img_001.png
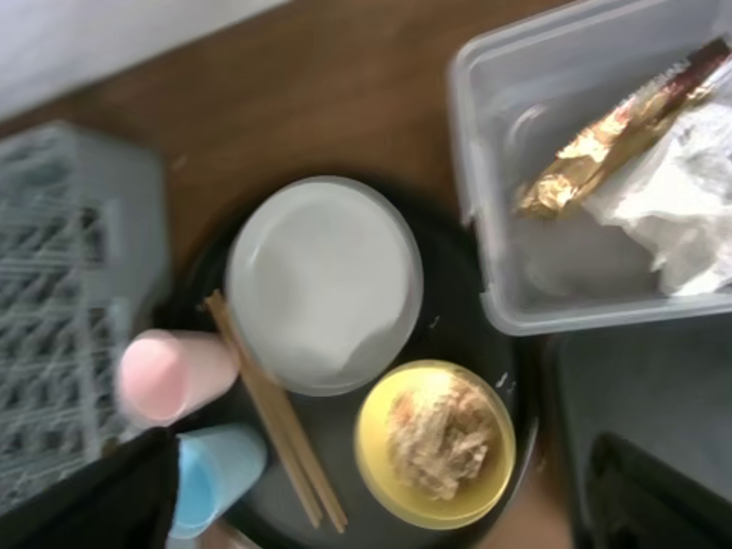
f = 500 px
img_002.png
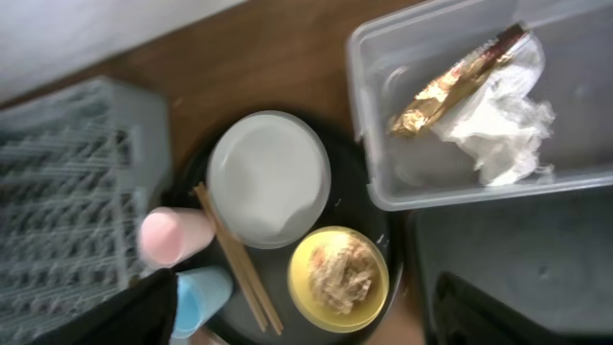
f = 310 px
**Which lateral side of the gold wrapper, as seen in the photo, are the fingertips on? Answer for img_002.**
left

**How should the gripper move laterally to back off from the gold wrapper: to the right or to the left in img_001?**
left

